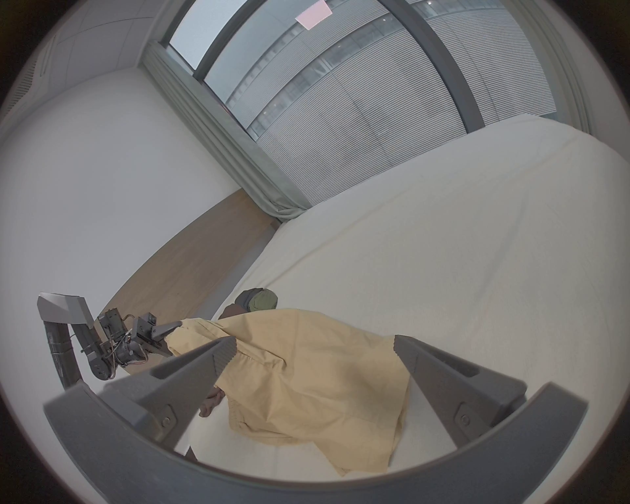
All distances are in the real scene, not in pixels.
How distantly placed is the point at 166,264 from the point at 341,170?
127.4 cm

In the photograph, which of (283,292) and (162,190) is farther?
(162,190)

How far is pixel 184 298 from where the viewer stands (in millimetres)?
794

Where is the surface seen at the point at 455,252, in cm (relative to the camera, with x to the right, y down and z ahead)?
(27.1, -0.1, 26.8)

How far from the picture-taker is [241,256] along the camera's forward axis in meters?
1.124

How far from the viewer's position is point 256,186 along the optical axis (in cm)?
122.9

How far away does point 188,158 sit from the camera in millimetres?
1039

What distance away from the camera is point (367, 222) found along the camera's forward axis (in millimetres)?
575

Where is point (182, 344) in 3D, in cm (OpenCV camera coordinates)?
(-21.9, 15.2, 22.0)

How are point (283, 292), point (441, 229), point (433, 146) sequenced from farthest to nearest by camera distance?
point (433, 146) > point (283, 292) > point (441, 229)

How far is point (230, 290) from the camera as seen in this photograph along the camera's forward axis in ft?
3.305

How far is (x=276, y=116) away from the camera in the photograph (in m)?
1.012

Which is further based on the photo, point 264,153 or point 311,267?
point 264,153

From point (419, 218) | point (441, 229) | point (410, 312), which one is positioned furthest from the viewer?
point (419, 218)

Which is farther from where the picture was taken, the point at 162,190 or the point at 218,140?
the point at 218,140

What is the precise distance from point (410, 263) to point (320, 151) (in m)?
1.087

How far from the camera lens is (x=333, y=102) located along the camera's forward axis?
2.839 feet

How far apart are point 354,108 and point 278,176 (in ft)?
2.316

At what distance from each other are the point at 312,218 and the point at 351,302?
0.741 m

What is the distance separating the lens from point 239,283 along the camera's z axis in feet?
3.190

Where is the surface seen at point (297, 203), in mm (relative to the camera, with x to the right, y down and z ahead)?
(-133, -393, 1321)

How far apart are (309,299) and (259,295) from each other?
0.225 meters

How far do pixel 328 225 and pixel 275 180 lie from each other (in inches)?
27.69
